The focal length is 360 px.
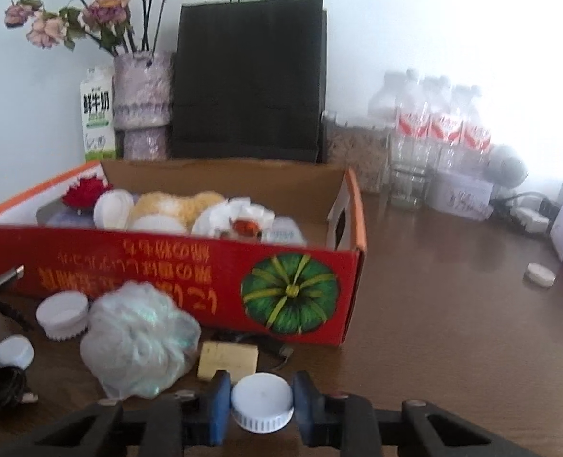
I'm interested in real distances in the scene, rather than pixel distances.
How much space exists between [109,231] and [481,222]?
535 mm

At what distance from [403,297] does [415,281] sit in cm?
3.5

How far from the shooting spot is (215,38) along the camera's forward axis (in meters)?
0.549

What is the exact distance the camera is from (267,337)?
8.84 inches

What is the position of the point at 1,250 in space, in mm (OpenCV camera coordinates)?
(-238, 7, 236)

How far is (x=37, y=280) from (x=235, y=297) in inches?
6.89

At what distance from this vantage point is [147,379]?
0.533ft

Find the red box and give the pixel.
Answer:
(175, 275)

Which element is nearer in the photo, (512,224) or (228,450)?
(228,450)

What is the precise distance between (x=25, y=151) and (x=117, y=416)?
41.32 inches

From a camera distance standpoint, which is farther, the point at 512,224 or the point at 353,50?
the point at 353,50

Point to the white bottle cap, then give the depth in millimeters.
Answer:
(262, 402), 121 millimeters

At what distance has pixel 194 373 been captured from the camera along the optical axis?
19.4 cm

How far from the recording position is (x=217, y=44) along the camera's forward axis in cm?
55.2

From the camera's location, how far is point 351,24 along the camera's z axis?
0.587m

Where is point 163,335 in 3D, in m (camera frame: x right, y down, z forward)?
(-0.061, 0.054, 0.170)

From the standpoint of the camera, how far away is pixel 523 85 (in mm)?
545

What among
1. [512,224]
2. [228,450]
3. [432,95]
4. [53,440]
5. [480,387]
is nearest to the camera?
[53,440]

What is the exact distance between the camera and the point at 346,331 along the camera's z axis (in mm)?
220
